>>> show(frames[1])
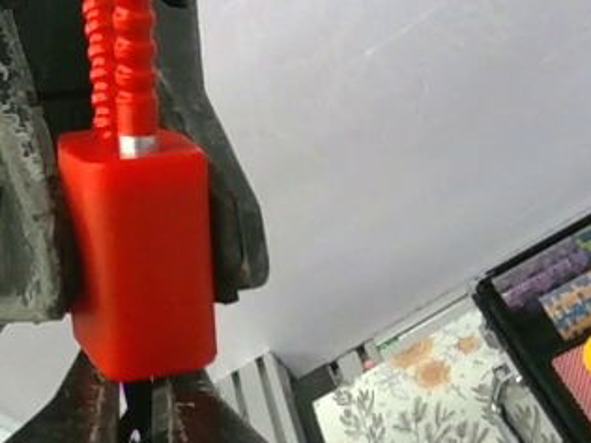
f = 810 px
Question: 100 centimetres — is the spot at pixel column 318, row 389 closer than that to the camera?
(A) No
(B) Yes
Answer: (B) Yes

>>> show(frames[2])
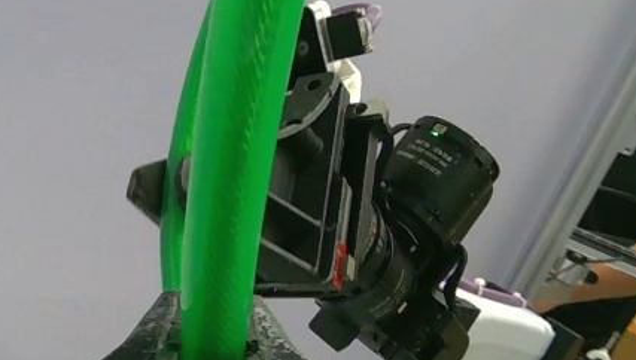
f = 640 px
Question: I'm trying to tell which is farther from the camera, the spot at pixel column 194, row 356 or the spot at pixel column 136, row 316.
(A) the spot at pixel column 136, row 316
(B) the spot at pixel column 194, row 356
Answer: (A) the spot at pixel column 136, row 316

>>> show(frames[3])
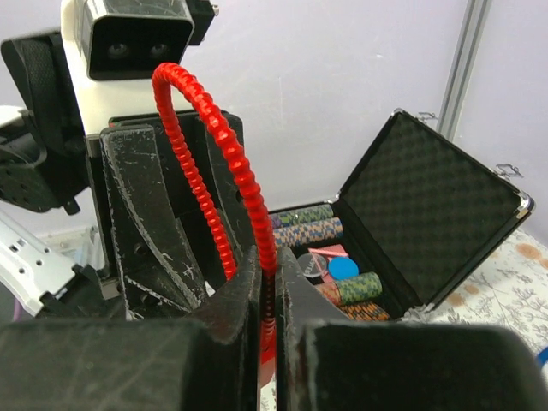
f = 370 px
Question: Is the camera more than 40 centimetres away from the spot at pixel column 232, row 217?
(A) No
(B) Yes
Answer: (A) No

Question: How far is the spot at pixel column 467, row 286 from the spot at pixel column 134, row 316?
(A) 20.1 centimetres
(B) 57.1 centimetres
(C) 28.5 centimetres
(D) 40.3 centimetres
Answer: (B) 57.1 centimetres

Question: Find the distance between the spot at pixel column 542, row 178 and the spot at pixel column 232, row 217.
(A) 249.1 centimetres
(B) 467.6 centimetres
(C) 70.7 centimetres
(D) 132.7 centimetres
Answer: (C) 70.7 centimetres

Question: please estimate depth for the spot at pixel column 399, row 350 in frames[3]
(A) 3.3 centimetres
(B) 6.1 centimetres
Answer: (A) 3.3 centimetres

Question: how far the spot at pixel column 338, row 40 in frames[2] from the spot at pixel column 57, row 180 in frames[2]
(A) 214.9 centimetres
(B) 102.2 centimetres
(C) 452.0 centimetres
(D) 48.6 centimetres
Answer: (D) 48.6 centimetres

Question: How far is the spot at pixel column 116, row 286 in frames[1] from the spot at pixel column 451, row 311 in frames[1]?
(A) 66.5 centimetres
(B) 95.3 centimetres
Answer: (A) 66.5 centimetres

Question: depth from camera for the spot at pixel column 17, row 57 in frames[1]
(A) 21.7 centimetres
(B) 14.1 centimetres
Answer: (B) 14.1 centimetres

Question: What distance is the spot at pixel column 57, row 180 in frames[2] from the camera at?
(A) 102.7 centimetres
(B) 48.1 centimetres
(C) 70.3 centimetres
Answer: (C) 70.3 centimetres

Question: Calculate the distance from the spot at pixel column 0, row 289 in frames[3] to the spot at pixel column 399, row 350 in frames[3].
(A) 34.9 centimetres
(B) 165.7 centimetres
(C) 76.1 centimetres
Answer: (C) 76.1 centimetres

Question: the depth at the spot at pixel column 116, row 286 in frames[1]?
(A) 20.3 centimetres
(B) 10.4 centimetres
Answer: (B) 10.4 centimetres

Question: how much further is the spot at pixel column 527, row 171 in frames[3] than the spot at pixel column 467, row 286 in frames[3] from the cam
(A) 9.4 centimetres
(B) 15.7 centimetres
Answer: (A) 9.4 centimetres

